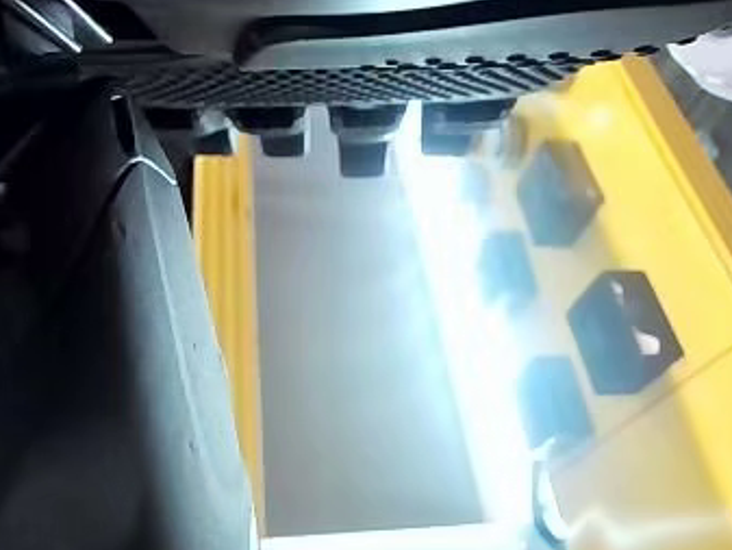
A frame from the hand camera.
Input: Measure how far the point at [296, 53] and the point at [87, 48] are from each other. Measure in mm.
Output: Between the point at [296, 53] and the point at [87, 48], the distance is 22 mm.
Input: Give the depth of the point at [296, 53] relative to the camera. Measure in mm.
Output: From the look of it, the point at [296, 53] is 66 mm from the camera.
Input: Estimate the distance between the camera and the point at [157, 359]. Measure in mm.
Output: The point at [157, 359] appears at a camera distance of 68 mm.
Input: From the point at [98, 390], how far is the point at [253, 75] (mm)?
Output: The actual distance between the point at [98, 390] and the point at [253, 75] is close to 40 mm.
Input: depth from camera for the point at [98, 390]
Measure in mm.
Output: From where the picture was taken, the point at [98, 390] is about 59 mm away.
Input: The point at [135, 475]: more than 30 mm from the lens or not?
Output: yes
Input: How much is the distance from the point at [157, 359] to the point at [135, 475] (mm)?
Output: The segment joining the point at [157, 359] and the point at [135, 475] has a length of 11 mm.
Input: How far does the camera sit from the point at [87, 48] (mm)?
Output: The point at [87, 48] is at a depth of 64 mm.
